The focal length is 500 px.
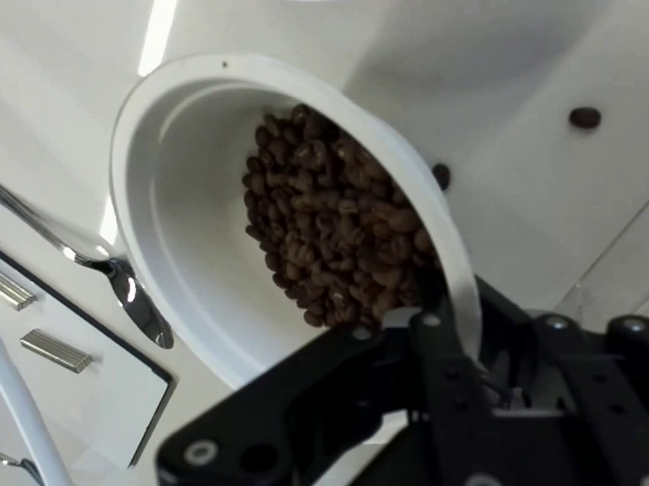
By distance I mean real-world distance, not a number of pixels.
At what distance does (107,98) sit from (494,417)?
0.271 meters

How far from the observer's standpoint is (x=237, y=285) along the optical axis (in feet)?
0.825

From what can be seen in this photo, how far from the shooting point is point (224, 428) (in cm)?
9.0

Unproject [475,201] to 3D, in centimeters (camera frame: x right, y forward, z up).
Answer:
(6.9, 22.2, 1.9)

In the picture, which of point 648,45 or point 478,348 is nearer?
point 478,348

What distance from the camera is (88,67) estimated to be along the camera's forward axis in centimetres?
27.6

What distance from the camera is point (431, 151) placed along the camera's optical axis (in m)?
0.218

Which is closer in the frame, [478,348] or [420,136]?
[478,348]

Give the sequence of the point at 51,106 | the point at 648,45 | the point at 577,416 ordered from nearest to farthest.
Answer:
the point at 577,416
the point at 648,45
the point at 51,106

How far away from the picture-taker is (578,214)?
20.5 centimetres

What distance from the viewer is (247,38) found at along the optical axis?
0.228m

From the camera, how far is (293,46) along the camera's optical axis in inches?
8.67

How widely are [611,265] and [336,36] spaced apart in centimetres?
15.5

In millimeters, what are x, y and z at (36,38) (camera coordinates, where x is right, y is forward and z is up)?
(-155, 280, 111)

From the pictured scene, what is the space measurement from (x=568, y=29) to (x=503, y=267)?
0.354 feet

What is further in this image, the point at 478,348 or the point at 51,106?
the point at 51,106

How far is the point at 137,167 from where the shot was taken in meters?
0.203

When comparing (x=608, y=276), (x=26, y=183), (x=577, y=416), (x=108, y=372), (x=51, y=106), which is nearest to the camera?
(x=577, y=416)

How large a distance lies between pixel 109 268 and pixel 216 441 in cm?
30.1

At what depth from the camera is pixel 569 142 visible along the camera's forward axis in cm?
19.1

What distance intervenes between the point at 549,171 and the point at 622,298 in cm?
7.0

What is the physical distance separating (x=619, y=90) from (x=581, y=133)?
2.0 centimetres

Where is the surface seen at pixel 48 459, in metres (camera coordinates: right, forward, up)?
(-0.123, 0.231, -0.097)
